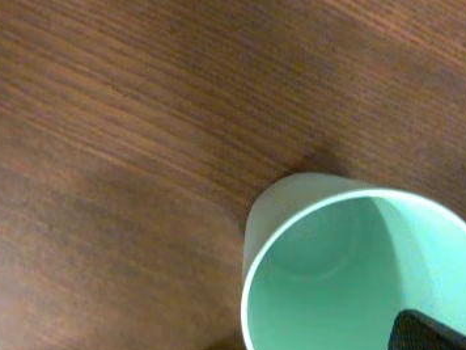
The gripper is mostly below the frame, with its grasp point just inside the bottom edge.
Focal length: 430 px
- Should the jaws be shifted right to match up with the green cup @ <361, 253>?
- Yes.
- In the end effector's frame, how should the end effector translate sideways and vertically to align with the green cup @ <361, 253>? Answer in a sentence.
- The sideways and vertical offset from the gripper's axis to the green cup @ <361, 253> is 8.0 centimetres to the right and 4.5 centimetres down.
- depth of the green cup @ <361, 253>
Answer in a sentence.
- The green cup @ <361, 253> sits about 20.1 centimetres away.
